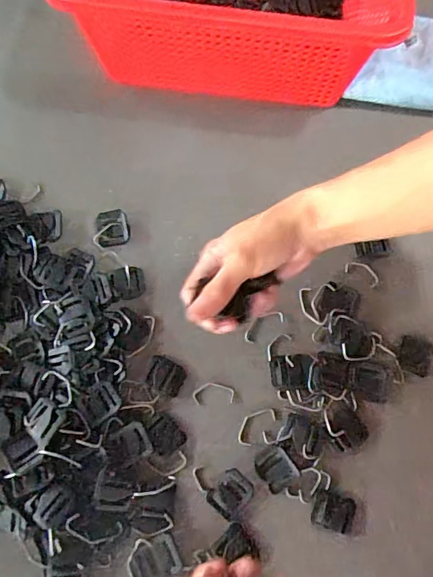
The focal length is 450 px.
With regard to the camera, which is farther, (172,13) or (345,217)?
(172,13)

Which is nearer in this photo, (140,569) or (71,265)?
(140,569)

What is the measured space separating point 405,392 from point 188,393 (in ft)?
0.628

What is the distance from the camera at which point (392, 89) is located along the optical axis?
467 millimetres

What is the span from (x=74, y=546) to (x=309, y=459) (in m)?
0.198

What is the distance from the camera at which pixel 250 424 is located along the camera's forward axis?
0.389m

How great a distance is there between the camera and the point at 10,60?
0.487 metres

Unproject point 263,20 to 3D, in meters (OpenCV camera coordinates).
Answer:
(0.037, -0.212, 0.356)

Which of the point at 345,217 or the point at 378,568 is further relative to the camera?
the point at 378,568

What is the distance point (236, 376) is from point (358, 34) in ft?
0.972

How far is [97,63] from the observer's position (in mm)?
472

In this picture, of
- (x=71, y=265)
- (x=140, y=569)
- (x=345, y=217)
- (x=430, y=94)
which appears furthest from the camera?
(x=430, y=94)

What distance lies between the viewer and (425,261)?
1.381ft

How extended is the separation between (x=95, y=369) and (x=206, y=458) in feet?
0.398

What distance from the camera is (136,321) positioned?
41.0 cm

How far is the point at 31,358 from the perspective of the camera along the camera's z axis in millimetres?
394

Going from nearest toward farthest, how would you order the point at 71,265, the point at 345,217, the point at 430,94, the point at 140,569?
the point at 345,217, the point at 140,569, the point at 71,265, the point at 430,94

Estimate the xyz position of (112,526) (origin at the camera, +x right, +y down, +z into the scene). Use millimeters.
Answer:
(-82, 188, 357)

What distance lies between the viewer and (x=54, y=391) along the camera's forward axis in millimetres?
383

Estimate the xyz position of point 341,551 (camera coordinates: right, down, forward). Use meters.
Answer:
(0.101, 0.212, 0.362)

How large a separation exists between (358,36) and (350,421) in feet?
1.032

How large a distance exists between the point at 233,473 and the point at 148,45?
1.257ft

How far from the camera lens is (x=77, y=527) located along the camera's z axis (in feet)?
1.144
